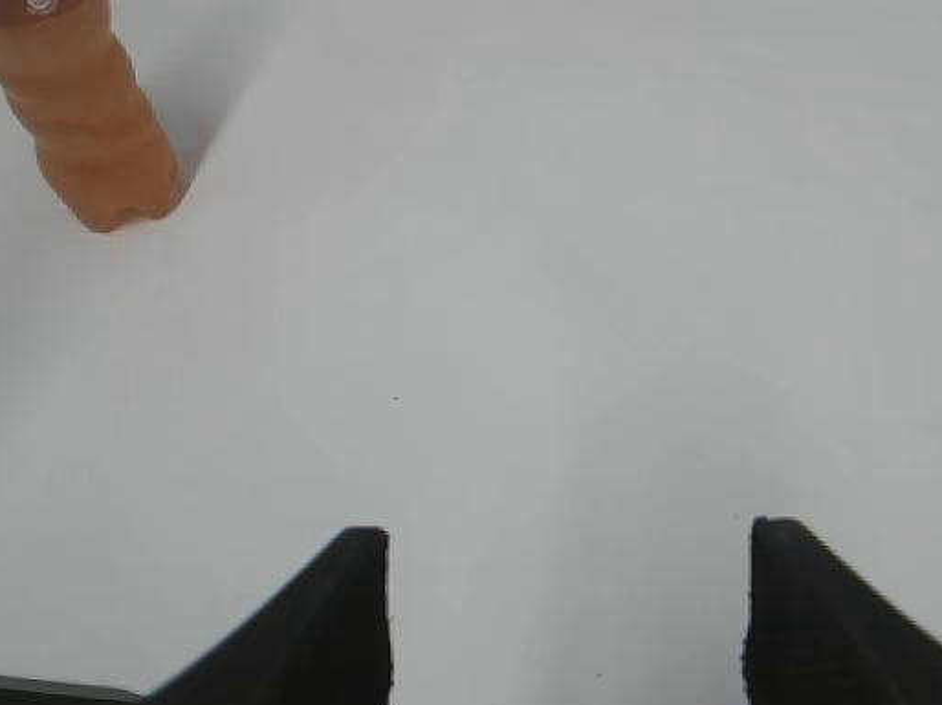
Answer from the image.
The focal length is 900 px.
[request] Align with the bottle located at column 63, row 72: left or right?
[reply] The bottle located at column 63, row 72? left.
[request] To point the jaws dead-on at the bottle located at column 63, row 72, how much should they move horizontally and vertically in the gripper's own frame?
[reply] Go 21.4cm to the left and 4.3cm up.
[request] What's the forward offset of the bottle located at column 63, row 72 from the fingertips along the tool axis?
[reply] Something like 32.1cm.
